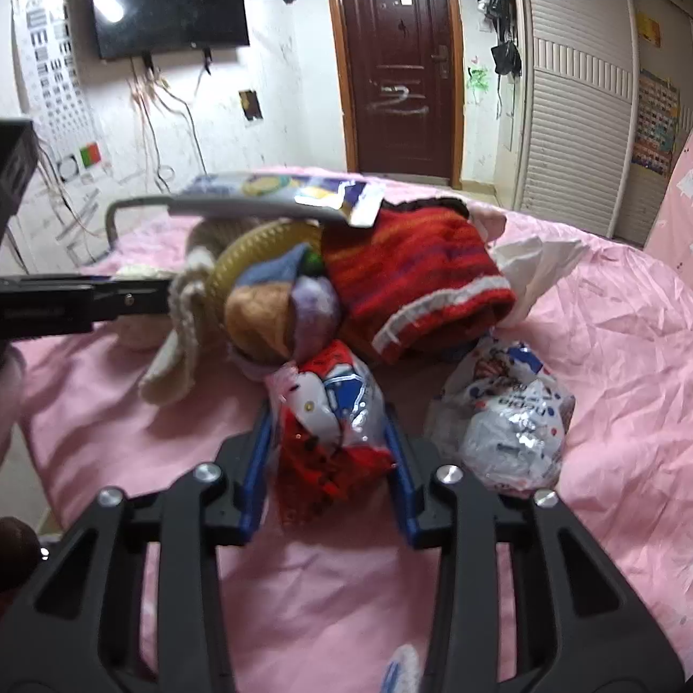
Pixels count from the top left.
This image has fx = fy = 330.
<question>After mirroring the image left-to-right, is the white plastic wrapper at (501, 416) on the left or right side?</question>
<answer>left</answer>
<question>In a Ken Burns effect going from the snack wrapper at (331, 452) to the white plastic wrapper at (501, 416), does the view drift right or left?</question>
<answer>right</answer>
